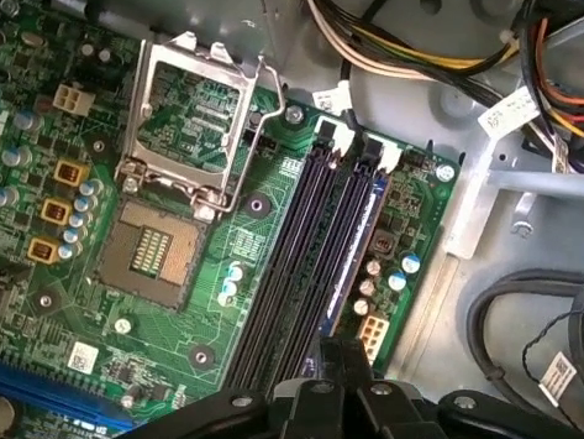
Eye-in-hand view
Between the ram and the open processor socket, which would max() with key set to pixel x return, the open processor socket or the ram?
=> the ram
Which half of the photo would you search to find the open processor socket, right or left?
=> left
